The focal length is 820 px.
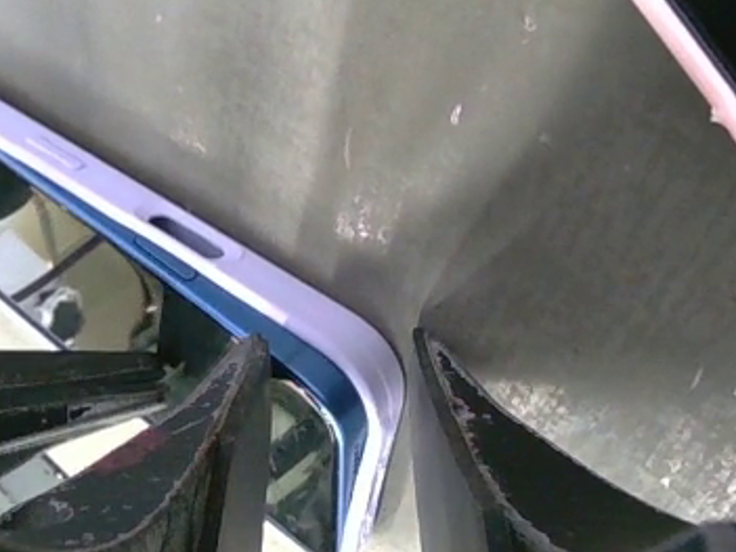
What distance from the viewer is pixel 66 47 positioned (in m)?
0.17

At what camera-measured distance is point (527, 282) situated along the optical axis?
0.13 m

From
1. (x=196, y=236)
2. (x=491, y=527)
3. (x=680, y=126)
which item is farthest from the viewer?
(x=196, y=236)

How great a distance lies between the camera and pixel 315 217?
0.494ft

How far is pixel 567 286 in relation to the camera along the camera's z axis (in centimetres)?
12.3

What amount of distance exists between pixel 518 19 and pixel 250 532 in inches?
2.98

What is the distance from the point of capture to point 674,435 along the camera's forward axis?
125 mm

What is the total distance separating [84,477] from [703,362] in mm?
82

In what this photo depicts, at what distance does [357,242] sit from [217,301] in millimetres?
32

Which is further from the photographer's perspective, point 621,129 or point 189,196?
point 189,196

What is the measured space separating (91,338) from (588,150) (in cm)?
14.6

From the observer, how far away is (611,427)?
0.13 m

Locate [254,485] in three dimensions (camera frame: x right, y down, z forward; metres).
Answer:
(-0.015, 0.029, 0.113)

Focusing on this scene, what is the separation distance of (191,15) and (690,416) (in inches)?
4.14

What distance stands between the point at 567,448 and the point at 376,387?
0.116 feet

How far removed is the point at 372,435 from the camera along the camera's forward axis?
0.515 ft

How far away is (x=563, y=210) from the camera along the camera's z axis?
0.380 feet

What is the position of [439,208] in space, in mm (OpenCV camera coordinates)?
(11, -11, 131)

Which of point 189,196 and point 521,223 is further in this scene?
point 189,196

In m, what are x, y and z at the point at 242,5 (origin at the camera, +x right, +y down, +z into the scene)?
(-0.021, -0.045, 0.134)

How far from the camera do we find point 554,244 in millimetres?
120

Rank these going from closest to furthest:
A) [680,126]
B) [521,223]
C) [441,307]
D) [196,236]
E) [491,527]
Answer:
[491,527], [680,126], [521,223], [441,307], [196,236]

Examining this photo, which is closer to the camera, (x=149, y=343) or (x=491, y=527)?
(x=491, y=527)
